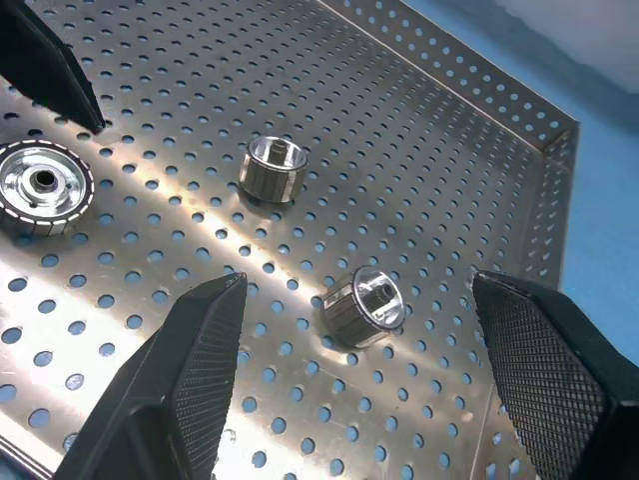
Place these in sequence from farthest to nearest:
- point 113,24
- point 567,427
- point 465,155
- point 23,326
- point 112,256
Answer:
point 465,155
point 113,24
point 112,256
point 23,326
point 567,427

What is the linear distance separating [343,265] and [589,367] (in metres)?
0.173

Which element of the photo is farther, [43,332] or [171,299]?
[171,299]

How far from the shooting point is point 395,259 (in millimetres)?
248

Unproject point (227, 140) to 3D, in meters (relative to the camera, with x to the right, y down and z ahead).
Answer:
(-0.056, -0.062, 0.249)

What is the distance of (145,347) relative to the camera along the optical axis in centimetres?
6.8

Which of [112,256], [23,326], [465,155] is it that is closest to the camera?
[23,326]

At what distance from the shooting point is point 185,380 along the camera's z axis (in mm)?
63

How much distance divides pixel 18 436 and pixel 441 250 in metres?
0.239

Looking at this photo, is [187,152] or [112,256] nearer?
[112,256]

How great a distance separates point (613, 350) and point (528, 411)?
0.021 m

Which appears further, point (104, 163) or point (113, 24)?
point (113, 24)

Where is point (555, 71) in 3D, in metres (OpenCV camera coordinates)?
(0.337, -0.235, 0.547)

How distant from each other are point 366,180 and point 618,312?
0.762ft

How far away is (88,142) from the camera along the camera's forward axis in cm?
21.1

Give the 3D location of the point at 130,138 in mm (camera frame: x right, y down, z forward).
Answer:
(-106, -58, 225)

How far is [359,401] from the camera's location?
19.1 centimetres

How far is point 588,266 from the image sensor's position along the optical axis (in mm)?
330

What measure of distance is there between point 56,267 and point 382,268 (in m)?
0.170

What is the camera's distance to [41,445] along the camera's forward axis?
13.9 centimetres

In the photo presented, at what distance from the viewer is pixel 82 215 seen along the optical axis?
189 mm

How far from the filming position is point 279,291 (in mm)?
207

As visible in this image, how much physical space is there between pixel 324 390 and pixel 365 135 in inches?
7.70
